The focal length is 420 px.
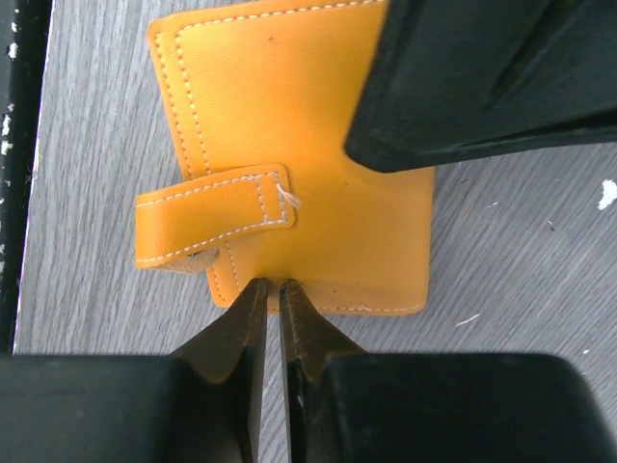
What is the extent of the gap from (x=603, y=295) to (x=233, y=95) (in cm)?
15.3

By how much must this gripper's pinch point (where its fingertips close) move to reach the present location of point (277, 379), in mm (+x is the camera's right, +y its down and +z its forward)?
(0, 46, 35)

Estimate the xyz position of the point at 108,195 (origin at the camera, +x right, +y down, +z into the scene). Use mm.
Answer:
(-74, -13, 149)

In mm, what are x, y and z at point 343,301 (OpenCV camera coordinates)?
(12, 24, 147)

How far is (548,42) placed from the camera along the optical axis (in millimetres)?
67

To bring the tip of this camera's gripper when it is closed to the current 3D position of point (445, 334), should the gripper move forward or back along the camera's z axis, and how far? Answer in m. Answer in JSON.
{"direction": "forward", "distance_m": 0.023}

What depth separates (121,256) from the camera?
6.28 inches

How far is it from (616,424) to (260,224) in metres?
0.184

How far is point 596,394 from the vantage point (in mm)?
183

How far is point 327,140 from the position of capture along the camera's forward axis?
122 millimetres

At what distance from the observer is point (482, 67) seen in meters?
0.074

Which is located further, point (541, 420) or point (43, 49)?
point (43, 49)

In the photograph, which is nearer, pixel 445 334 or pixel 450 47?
pixel 450 47

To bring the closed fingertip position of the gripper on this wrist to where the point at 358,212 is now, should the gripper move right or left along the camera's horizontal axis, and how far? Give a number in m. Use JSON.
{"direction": "right", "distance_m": 0.029}

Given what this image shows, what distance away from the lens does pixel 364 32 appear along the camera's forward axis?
0.111 meters

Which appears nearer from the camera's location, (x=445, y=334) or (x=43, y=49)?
(x=43, y=49)

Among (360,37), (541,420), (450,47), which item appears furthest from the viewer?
(360,37)

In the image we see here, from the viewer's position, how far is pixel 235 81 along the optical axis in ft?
0.381

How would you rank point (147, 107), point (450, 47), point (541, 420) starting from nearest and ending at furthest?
1. point (541, 420)
2. point (450, 47)
3. point (147, 107)

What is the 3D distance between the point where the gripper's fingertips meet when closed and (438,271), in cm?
6.3

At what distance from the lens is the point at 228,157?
0.411ft

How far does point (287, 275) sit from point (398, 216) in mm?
41

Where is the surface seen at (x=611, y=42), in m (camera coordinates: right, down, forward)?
(0.044, -0.028, 0.064)

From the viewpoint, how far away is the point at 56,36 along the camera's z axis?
127 mm

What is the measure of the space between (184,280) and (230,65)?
0.284 ft

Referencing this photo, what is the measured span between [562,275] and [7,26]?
20.9 centimetres

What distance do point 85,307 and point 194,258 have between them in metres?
0.075
